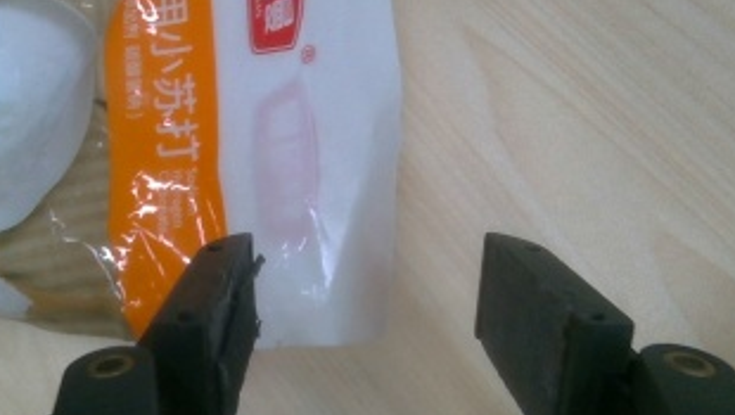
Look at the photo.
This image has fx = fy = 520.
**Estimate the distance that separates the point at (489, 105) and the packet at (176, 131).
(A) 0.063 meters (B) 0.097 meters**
(B)

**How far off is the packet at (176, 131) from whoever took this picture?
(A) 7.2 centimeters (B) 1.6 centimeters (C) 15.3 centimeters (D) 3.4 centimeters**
(C)

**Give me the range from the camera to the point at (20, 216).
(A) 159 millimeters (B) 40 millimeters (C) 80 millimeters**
(A)

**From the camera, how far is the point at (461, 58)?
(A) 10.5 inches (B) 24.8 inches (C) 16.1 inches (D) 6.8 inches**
(D)

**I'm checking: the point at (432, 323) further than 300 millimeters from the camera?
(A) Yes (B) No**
(B)

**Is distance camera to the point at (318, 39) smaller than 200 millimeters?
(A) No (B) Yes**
(B)

